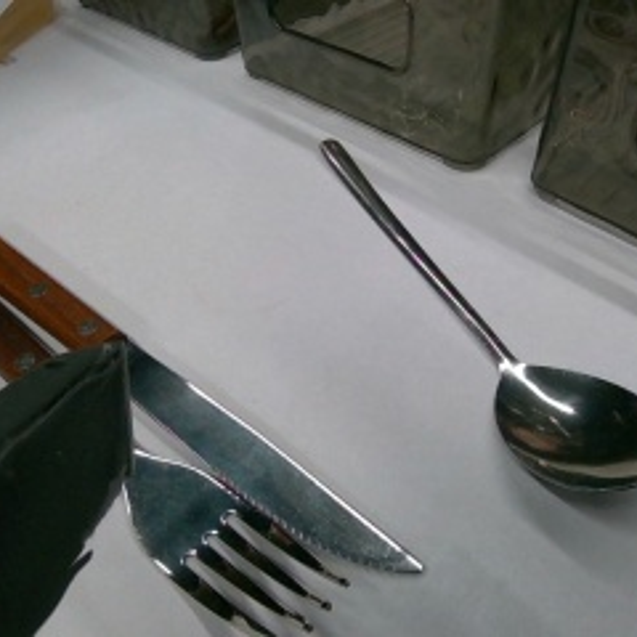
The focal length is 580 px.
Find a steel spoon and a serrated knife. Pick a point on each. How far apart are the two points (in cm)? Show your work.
Steel spoon: at (582, 425), depth ≈ 14.3 cm
Serrated knife: at (250, 465), depth ≈ 14.9 cm
Difference in the image plane ≈ 8.4 cm
Depth difference = 14.9 - 14.3 = 0.6 cm
Total distance = √(difference in the image plane² + depth difference²) = √(8.4² + 0.6²) = 8.4 cm
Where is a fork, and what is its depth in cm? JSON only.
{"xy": [211, 540], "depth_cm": 13.6}
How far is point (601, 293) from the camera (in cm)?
18.6
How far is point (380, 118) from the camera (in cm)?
24.9
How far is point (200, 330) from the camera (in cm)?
18.3
